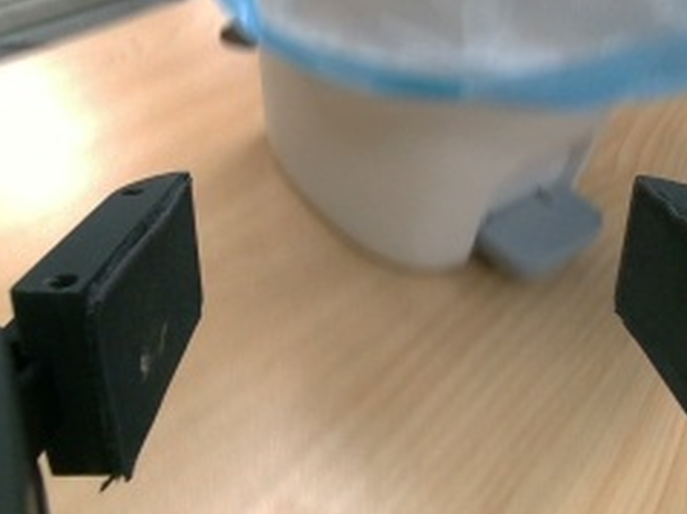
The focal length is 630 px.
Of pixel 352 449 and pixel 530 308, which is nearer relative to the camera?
pixel 352 449

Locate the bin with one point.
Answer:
(415, 167)

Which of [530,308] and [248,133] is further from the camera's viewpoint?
[248,133]

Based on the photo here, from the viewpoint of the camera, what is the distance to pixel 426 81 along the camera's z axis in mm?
212

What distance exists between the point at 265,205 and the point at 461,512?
196 millimetres

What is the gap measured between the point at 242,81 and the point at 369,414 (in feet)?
0.89

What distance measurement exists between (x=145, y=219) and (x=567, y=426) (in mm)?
243

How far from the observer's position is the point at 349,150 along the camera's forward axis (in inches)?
11.82

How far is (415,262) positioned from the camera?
1.079 ft

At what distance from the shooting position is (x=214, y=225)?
1.156ft

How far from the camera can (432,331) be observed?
310mm

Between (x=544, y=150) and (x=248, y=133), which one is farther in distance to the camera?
(x=248, y=133)

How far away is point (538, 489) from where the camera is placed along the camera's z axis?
26.0 cm

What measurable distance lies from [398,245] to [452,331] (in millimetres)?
52

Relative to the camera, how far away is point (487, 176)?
0.29 meters

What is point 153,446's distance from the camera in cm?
26.7

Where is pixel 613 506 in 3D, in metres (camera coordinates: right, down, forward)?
(0.111, 0.103, 0.256)

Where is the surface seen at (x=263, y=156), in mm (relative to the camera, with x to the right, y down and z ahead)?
(-51, -64, 395)
